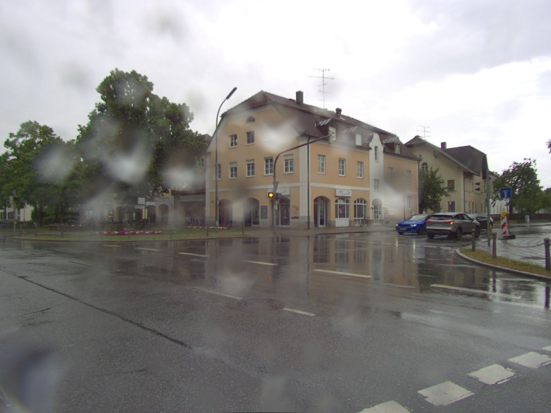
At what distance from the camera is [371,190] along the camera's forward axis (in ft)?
119

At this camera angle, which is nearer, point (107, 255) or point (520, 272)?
point (520, 272)

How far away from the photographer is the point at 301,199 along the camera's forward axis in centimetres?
2990

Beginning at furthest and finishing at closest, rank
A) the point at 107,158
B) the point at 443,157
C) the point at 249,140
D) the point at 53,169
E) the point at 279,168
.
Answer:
the point at 443,157, the point at 53,169, the point at 249,140, the point at 279,168, the point at 107,158

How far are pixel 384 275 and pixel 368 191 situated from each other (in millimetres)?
8968

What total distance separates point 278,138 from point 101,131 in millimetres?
14790

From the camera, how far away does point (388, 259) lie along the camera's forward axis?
125 ft

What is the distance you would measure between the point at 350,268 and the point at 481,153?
41812 mm

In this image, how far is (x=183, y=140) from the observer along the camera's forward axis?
2759 cm

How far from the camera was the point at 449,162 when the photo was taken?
180 feet

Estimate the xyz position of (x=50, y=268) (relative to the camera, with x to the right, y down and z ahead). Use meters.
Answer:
(-6.03, 1.63, 9.04)

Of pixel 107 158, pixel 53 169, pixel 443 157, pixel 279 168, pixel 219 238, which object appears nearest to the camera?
pixel 219 238

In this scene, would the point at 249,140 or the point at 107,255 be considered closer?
the point at 107,255

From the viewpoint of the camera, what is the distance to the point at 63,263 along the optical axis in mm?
10263

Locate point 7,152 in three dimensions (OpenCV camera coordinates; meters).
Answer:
(-36.83, -7.27, 46.25)

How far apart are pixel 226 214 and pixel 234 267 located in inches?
265

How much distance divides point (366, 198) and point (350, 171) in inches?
149

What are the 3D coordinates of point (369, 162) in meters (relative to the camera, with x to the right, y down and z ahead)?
(9.85, -4.45, 36.35)

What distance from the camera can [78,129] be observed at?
2882cm

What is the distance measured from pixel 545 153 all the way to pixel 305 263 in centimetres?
1786

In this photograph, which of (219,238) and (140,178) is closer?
(219,238)

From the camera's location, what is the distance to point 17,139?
4735 cm

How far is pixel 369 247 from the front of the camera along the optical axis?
3598 centimetres
